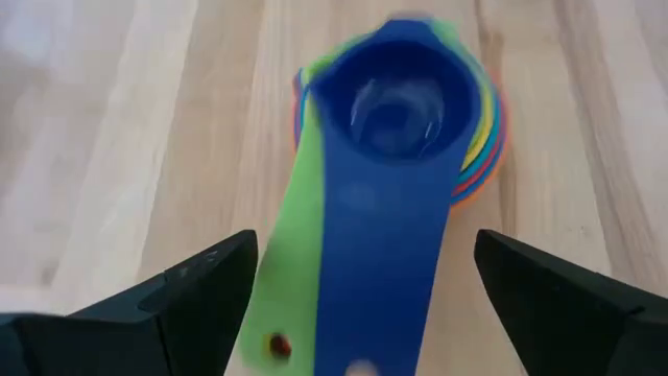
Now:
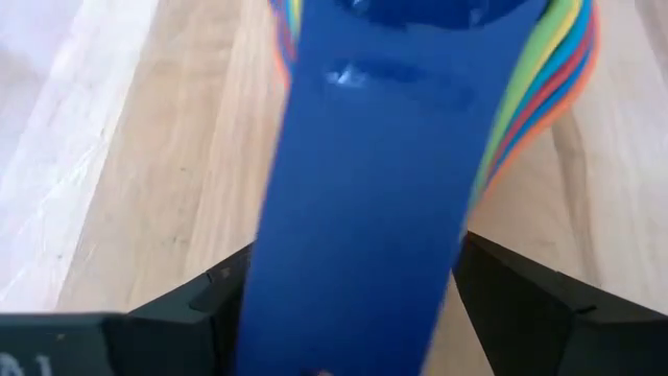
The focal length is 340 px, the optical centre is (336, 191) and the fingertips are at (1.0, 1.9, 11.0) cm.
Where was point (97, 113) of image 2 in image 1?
[148, 142]
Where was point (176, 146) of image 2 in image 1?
[213, 165]
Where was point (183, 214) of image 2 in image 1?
[222, 219]
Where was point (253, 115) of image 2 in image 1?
[270, 141]
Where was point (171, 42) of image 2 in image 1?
[202, 80]
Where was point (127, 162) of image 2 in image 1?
[177, 178]
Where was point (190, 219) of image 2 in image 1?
[228, 223]
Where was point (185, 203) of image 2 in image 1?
[223, 212]
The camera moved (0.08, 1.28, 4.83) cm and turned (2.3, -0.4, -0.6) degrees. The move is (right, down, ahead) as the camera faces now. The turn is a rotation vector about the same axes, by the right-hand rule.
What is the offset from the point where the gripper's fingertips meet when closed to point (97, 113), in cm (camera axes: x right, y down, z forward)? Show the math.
Same point in image 1: (148, 142)
Lens distortion: small
With the camera's turn undone = (148, 142) rotated by (-2.3, 0.4, 0.6) degrees = (152, 154)
Parallax in x = 152 - 97 = 55 px
Pixels from centre = 152 - 336 = -184 px
Depth = (focal length × move right - pixels from centre × move ahead) / parallax = (340 × 0.08 - (-184) × 4.83) / 55 = (27.2 - (-888.72)) / 55 = 915.92 / 55 = 16.7 cm
Right of the camera ≈ -11.9 cm
Down from the camera ≈ -3.9 cm
Offset = (right, down, depth) - fingertips = (-11.9, -3.9, 16.7) - (1.0, 1.9, 11.0) = (-12.9, -5.8, 5.7) cm
Would closing now pinch that exact spot? no
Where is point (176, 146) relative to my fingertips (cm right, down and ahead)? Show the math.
Same point in image 1: (213, 165)
Lens distortion: small
With the camera's turn undone = (213, 165) rotated by (-2.3, 0.4, 0.6) degrees = (216, 177)
Parallax in x = 216 - 176 = 40 px
Pixels from centre = 216 - 336 = -120 px
Depth = (focal length × move right - pixels from centre × move ahead) / parallax = (340 × 0.08 - (-120) × 4.83) / 40 = (27.2 - (-579.6)) / 40 = 606.8 / 40 = 15.2 cm
Right of the camera = (x - centre x) × depth / focal length = (176 - 336) × 15.2 / 340 = -7.2 cm
Down from the camera = (y - centre y) × depth / focal length = (146 - 191) × 15.2 / 340 = -2.0 cm
Offset = (right, down, depth) - fingertips = (-7.2, -2.0, 15.2) - (1.0, 1.9, 11.0) = (-8.2, -3.9, 4.2) cm
Would closing now pinch that exact spot? no
